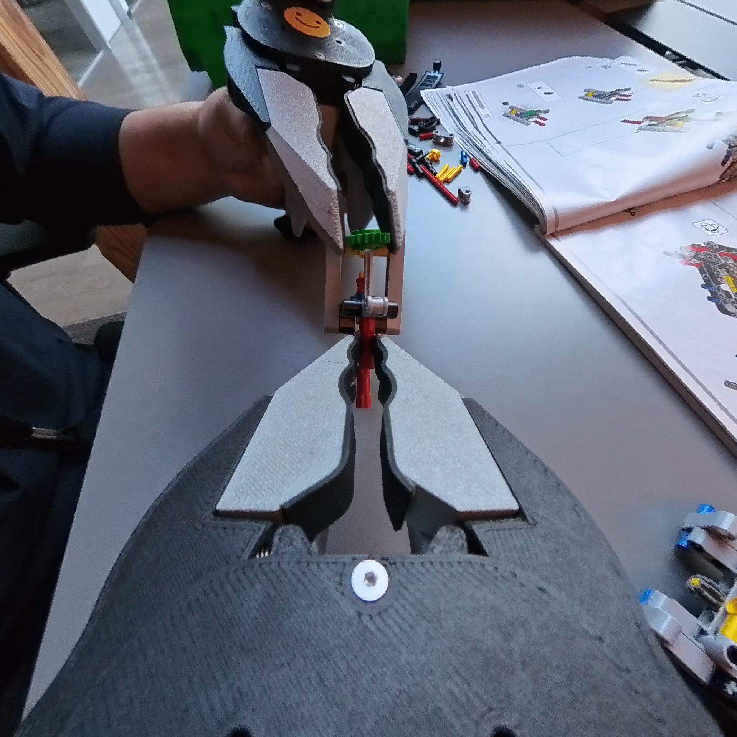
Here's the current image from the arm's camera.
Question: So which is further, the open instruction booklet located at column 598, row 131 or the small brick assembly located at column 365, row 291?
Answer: The open instruction booklet

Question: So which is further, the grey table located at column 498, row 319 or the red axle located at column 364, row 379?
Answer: The grey table

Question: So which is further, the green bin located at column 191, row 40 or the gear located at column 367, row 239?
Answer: The green bin

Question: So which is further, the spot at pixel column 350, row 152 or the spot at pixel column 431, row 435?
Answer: The spot at pixel column 350, row 152

